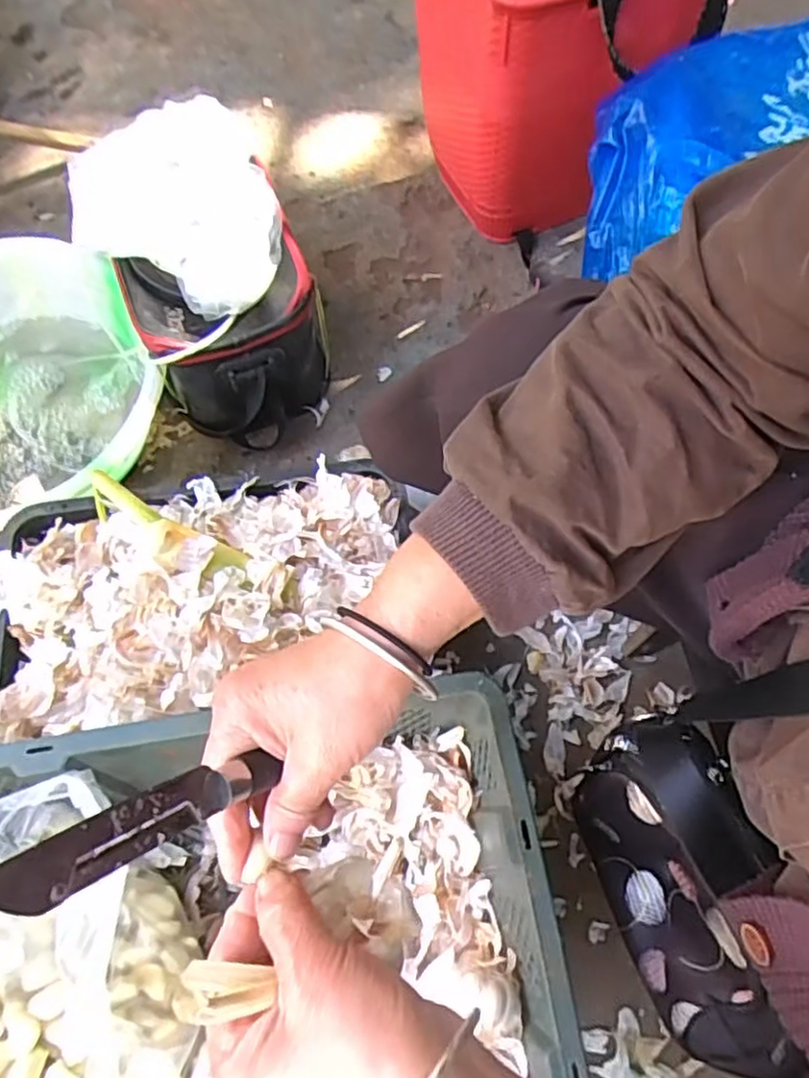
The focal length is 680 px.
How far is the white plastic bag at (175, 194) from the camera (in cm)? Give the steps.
Opposite edges: (200, 93), (201, 316)
Physical span ≈ 24.3 cm
Span in pixels = sqrt((201 - 200)^2 + (316 - 93)^2) = 223 px
Distance from the camera = focal length * physical span / span in pixels = 680 * 24.3 / 223 = 74.1 cm
